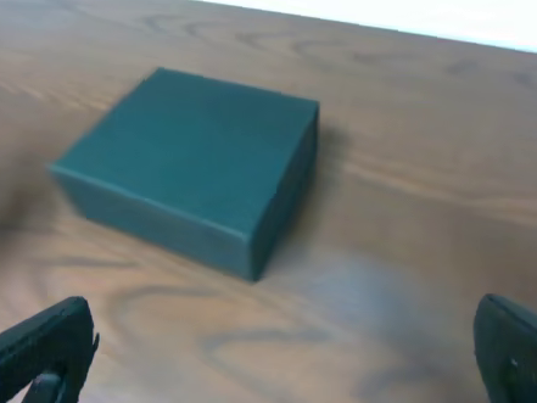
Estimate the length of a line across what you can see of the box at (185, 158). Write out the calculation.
True size: about 18.6 cm
Edges: (153, 243), (216, 80)
Size in the image = sqrt((216 - 153)^2 + (243 - 80)^2) = 175 px
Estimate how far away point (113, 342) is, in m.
0.34
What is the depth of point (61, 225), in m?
0.42
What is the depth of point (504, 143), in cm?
47.9
